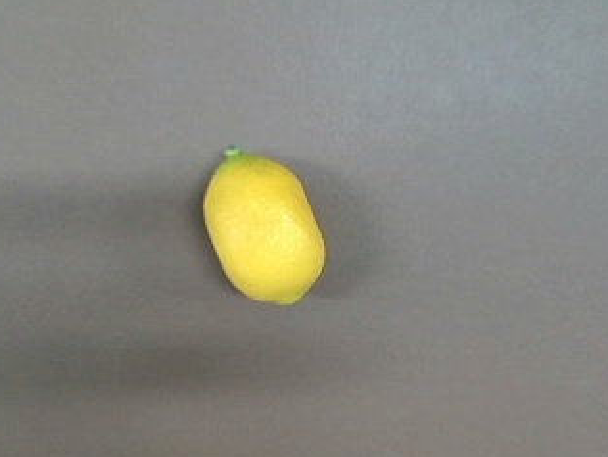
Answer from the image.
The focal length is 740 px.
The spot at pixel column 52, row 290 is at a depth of forty-seven centimetres.
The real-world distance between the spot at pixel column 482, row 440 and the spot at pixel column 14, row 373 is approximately thirty-one centimetres.
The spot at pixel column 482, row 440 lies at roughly forty-eight centimetres from the camera.
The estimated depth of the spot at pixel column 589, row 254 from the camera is forty-six centimetres.
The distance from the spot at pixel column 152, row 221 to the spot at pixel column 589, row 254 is twenty-seven centimetres.
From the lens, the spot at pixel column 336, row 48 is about forty-five centimetres away.
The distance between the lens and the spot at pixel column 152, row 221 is forty-six centimetres.
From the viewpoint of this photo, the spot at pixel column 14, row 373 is forty-eight centimetres away.
